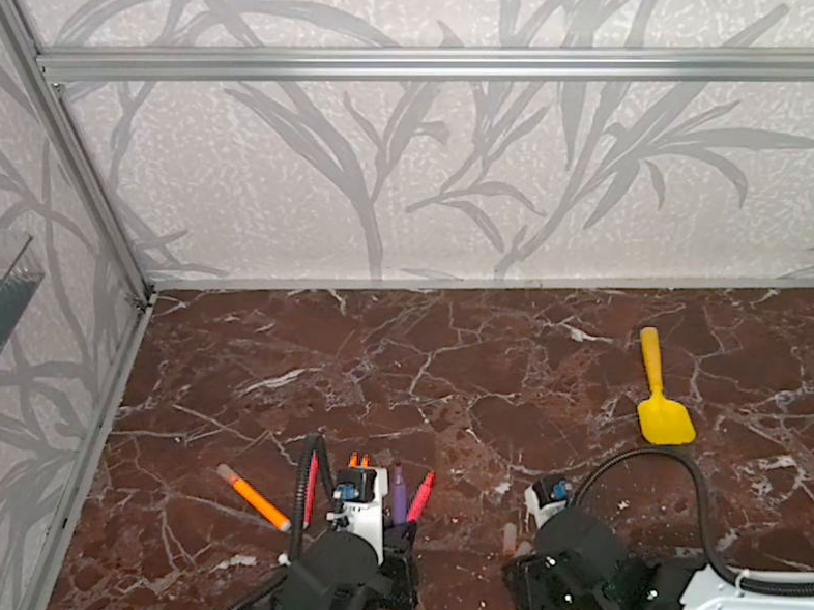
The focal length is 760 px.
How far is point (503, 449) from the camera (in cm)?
103.9
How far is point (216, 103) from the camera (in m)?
1.031
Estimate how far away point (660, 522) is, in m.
0.972
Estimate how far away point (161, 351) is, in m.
1.158
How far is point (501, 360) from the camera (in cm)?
114.4
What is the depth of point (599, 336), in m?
1.176
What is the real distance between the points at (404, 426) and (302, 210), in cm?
37.6
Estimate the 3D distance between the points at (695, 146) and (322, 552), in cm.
79.1
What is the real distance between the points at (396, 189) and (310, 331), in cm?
25.7
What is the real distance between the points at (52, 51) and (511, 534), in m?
0.836
